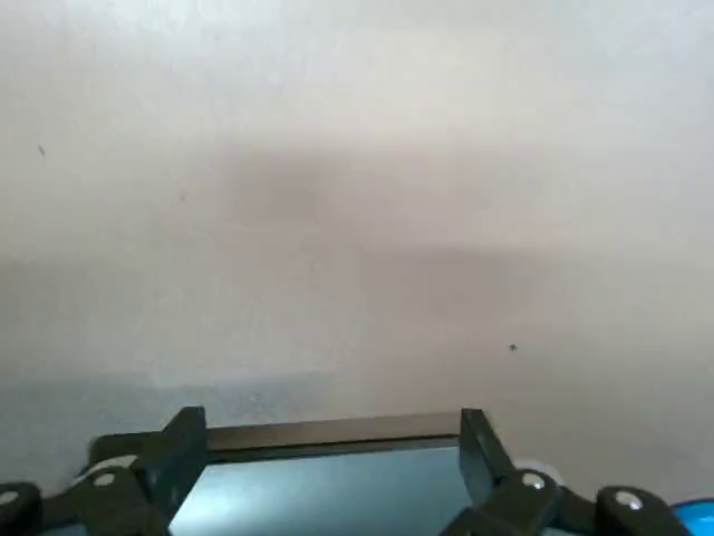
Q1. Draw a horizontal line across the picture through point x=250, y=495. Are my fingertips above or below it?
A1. Above.

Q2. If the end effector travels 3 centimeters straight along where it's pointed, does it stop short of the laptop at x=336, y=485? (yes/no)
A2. Yes.

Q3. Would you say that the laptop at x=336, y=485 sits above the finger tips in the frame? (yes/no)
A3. No.

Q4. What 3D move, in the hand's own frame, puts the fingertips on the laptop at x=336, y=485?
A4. 0.4 centimeters left, 6.3 centimeters down, 5.4 centimeters forward.

